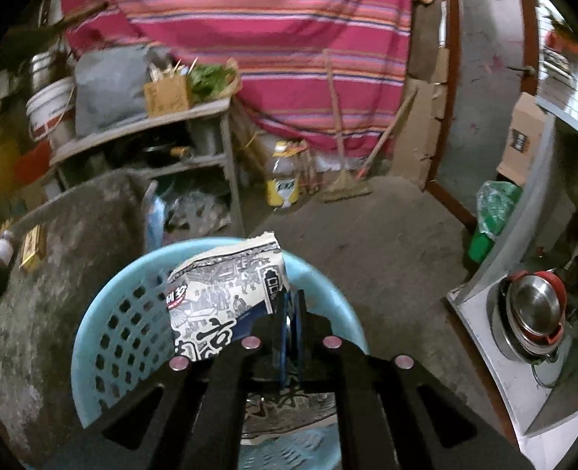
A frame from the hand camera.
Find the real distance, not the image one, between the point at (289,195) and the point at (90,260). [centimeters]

About 91 cm.

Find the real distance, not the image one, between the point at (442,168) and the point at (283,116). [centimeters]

About 98 cm.

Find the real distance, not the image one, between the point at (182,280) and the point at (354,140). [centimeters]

About 132 cm.

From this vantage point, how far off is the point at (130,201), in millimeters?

It's 367 mm away.

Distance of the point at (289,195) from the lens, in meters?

That's 1.06 m.

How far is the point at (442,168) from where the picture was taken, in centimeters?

Somewhere near 115 cm.

